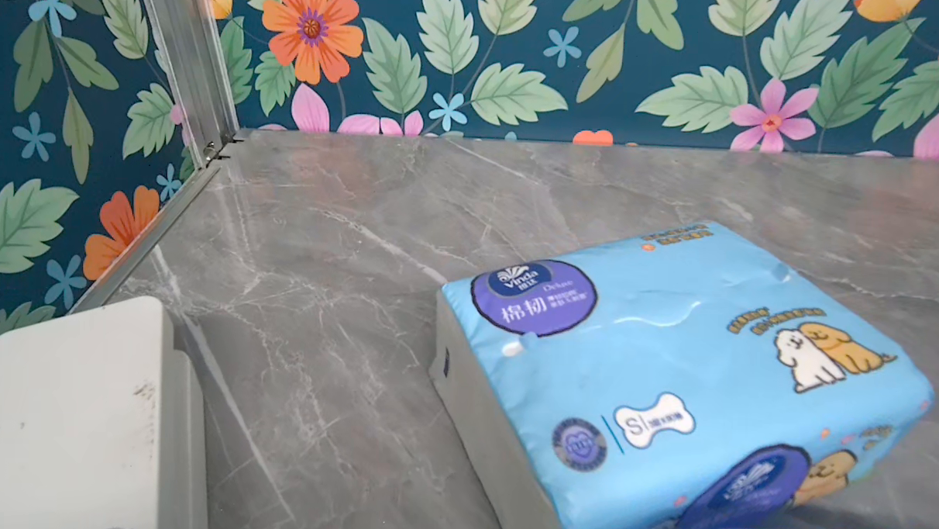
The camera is 20 centimeters above the table.
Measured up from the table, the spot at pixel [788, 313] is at 6 centimeters.
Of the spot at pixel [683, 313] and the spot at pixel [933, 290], the spot at pixel [683, 313] is higher.
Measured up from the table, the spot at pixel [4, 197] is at 4 centimeters.
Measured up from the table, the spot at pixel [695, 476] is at 5 centimeters.
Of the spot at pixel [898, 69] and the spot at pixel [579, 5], the spot at pixel [898, 69] is lower.
